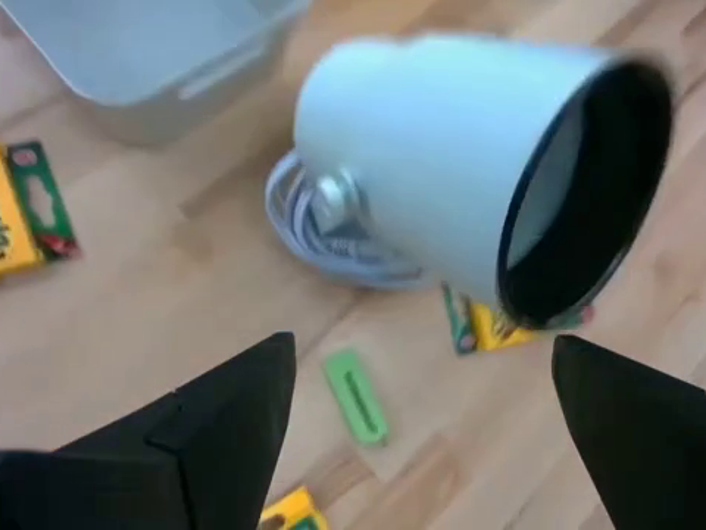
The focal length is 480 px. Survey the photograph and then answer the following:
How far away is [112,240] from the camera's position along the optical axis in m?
0.29

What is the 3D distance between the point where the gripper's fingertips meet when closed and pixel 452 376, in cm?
23.3

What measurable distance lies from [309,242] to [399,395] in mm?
120

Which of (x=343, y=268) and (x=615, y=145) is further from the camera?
(x=343, y=268)

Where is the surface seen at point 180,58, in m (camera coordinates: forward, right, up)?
(0.303, -0.107, 0.129)

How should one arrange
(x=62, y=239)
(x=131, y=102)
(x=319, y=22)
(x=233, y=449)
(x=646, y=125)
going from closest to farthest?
(x=233, y=449) < (x=646, y=125) < (x=131, y=102) < (x=62, y=239) < (x=319, y=22)

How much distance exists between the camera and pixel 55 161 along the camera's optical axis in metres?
0.28

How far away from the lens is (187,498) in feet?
0.20

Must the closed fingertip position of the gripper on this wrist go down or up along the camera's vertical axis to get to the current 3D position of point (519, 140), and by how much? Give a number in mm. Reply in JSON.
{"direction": "up", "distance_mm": 57}

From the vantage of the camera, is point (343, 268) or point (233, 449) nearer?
point (233, 449)

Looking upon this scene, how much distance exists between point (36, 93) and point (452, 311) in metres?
0.29

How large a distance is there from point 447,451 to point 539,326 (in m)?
0.17

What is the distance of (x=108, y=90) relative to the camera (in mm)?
291

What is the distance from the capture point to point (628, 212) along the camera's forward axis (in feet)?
0.67

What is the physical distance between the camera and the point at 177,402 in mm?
73

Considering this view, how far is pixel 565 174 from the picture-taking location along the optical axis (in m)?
0.23

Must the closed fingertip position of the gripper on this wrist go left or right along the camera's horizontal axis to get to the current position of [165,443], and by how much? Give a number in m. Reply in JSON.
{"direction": "left", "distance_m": 0.041}

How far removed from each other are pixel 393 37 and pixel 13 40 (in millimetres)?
235

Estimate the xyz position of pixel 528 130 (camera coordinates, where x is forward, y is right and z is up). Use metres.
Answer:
(0.139, 0.053, 0.040)

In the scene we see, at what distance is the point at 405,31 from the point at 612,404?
33.3 centimetres

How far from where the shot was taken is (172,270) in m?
0.29

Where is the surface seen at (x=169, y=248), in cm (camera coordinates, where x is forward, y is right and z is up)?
(29.3, -10.9, 1.0)

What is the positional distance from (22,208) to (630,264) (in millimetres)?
425

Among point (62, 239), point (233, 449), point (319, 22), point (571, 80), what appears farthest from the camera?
point (319, 22)

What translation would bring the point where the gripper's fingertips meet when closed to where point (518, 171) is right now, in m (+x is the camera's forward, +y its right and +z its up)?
(0.030, 0.032, 0.048)

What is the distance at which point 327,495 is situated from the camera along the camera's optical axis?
0.982ft
